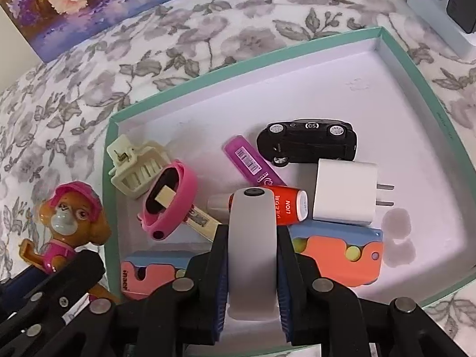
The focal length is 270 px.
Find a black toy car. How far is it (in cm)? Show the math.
Position in the image: (306, 139)
Edge pixels: (257, 146), (356, 137)
Size in the image = √((356 - 257)² + (146 - 137)²) = 99 px
True size ≈ 7.5 cm
Depth = focal length · true size / size in the image = 270 · 7.5 / 99 = 20.5 cm
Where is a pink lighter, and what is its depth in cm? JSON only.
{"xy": [244, 157], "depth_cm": 21.9}
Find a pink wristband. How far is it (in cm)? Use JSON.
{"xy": [158, 219], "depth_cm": 19.2}
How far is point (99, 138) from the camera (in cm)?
29.2
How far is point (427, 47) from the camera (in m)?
0.235
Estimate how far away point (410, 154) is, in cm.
19.7
